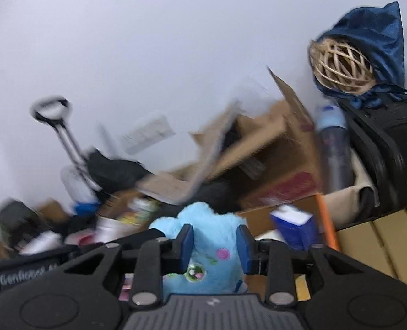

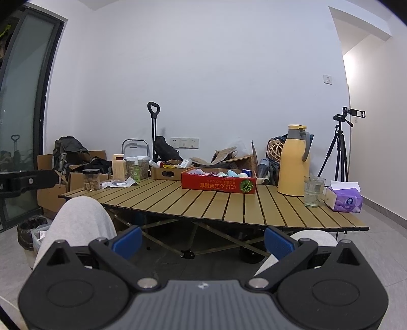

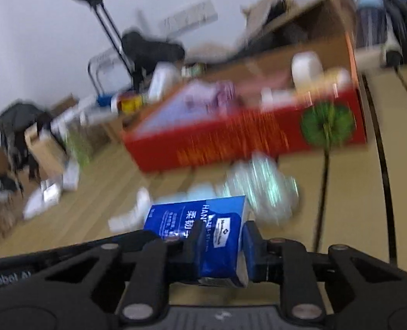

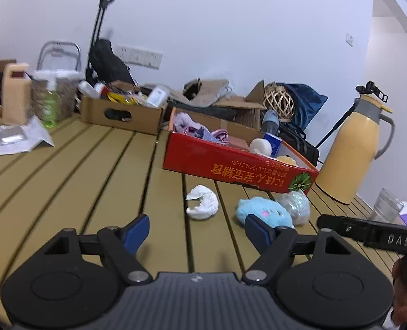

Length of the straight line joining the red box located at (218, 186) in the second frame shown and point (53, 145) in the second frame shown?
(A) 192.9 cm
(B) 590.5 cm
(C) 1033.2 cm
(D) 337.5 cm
A
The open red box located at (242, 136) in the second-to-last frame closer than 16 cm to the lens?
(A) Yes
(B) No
B
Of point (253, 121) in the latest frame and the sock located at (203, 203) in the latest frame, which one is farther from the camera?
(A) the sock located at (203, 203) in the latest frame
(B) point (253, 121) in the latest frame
B
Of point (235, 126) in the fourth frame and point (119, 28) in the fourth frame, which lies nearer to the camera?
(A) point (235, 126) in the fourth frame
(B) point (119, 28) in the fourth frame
A
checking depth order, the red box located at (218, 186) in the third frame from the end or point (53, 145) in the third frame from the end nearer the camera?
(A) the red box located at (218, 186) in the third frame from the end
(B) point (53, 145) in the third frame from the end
A
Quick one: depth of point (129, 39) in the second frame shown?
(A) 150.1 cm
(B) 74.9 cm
A
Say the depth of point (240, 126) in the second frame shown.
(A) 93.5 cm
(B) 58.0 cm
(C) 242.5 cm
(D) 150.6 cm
D
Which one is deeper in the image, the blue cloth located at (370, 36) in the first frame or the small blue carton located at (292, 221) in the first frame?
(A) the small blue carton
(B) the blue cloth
B
